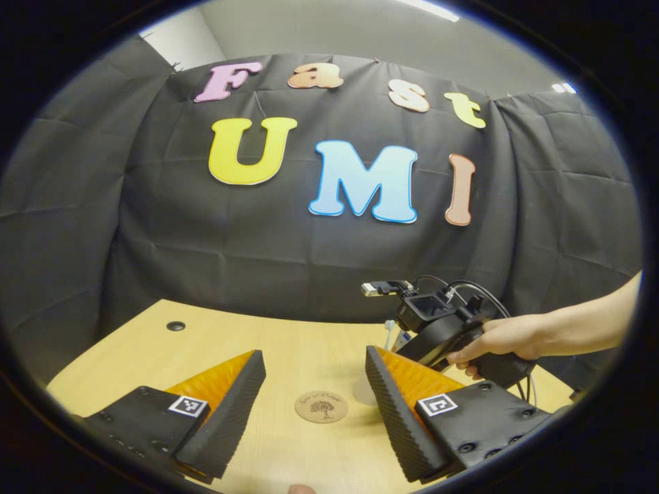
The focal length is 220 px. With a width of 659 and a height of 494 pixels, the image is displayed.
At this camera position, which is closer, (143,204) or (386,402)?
(386,402)

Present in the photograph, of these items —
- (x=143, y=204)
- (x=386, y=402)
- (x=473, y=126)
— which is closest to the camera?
(x=386, y=402)

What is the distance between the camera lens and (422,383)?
0.086 metres

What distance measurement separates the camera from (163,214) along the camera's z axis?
705 mm

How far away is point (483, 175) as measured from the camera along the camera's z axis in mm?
828

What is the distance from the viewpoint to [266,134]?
769 mm

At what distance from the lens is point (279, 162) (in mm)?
780

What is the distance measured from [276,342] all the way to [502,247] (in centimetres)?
111.0

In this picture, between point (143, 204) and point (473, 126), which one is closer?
point (143, 204)

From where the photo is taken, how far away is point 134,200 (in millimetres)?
668

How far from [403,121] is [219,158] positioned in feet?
2.710

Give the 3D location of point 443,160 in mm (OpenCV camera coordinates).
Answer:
(514, -433, 811)

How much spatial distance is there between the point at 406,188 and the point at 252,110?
2.513 feet

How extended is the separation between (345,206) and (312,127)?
1.352 ft

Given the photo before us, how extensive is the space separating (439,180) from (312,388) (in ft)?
3.074

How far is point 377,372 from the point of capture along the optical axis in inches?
4.19

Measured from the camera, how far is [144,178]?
0.673 metres

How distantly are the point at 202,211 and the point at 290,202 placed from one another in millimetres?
347

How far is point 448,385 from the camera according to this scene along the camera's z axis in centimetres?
7.7

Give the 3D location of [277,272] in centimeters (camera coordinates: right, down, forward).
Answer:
(-19.2, 10.6, 79.6)

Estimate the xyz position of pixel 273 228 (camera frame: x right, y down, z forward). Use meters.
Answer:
(-0.205, -0.077, 0.787)

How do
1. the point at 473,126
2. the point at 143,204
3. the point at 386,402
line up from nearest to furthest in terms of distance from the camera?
the point at 386,402 → the point at 143,204 → the point at 473,126
